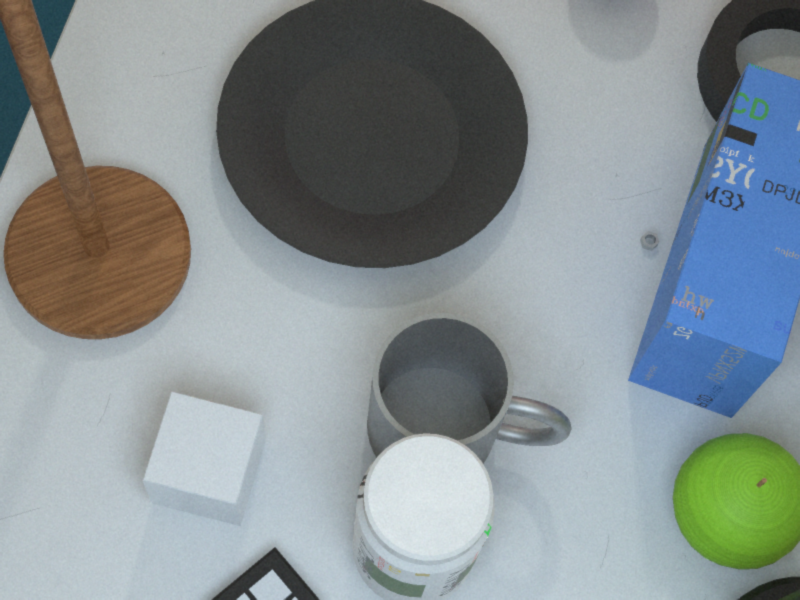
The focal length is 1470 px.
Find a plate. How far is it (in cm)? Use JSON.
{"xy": [372, 131], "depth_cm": 89.5}
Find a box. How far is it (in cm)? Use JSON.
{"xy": [732, 256], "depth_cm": 77.2}
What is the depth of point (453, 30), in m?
0.91
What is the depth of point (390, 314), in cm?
85.6
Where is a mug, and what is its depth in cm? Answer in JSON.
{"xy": [452, 389], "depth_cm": 83.7}
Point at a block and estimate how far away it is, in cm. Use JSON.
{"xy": [205, 458], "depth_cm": 76.7}
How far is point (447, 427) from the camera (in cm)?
82.9
